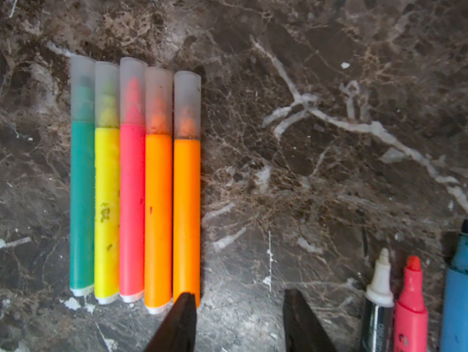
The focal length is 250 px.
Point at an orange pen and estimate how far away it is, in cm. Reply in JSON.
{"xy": [157, 76], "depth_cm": 14.2}
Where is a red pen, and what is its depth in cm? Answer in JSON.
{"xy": [411, 310], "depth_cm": 13.3}
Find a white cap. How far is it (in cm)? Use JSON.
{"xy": [379, 293], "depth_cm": 13.4}
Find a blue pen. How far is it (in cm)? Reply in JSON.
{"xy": [460, 319], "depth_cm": 13.0}
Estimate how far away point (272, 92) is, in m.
0.148
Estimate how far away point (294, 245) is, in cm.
14.9
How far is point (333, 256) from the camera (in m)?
0.147
